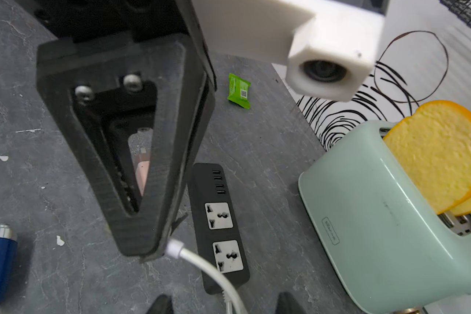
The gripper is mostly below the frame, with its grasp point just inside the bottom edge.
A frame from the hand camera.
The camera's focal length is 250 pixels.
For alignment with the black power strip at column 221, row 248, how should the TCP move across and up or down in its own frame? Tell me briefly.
It's 0.7 cm to the left and 12.9 cm down.
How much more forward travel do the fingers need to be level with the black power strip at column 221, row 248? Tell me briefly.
Approximately 16.1 cm.
